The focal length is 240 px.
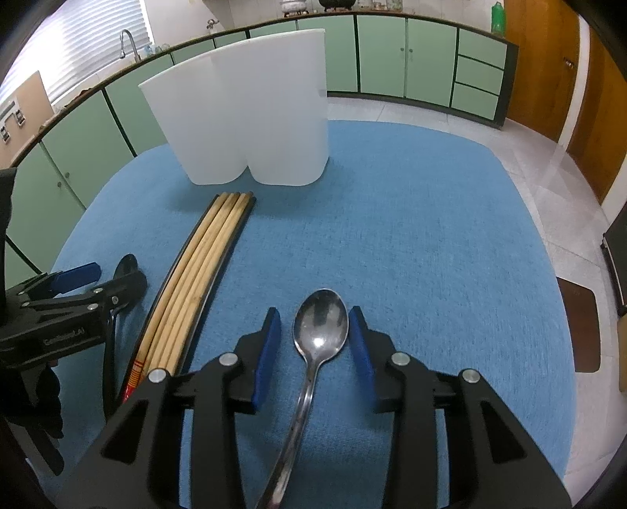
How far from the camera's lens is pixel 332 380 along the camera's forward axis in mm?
107

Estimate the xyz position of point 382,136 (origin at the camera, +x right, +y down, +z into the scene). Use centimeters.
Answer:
(7.5, -13.2, 23.4)

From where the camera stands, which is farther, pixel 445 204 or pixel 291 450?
pixel 445 204

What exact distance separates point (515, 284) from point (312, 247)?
14.5 centimetres

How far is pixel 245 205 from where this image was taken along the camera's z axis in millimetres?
182

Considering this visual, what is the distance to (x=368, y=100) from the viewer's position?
1.578 meters

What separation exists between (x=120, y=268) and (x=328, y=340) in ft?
0.523

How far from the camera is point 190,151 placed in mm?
182

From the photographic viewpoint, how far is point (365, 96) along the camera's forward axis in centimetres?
159.5

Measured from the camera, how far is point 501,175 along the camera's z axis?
188 mm

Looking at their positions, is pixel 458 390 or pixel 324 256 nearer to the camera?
pixel 458 390

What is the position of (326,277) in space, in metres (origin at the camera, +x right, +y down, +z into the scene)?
(0.007, 0.012, 0.142)

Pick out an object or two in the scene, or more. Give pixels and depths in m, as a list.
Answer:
- steel spoon (321, 327): 0.119 m

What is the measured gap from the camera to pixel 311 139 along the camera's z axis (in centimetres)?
16.0

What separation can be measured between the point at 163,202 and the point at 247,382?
219 millimetres

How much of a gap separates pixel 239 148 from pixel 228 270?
0.110m

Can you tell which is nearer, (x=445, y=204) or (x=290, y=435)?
(x=290, y=435)

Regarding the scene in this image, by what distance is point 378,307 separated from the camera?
0.417 ft
